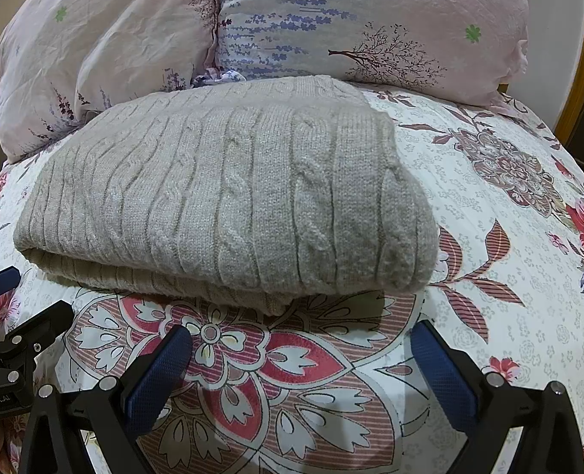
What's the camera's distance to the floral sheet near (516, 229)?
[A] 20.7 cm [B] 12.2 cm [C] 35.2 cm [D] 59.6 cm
B
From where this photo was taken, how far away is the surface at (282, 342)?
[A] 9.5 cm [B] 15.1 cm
A
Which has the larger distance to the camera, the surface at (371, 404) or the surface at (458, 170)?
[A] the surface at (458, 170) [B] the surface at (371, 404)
A
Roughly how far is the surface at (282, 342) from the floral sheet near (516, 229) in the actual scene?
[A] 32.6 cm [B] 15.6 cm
B
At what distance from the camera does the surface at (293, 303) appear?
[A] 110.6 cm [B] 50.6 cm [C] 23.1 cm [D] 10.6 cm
D
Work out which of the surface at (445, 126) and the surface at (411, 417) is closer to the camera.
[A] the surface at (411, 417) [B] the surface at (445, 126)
A
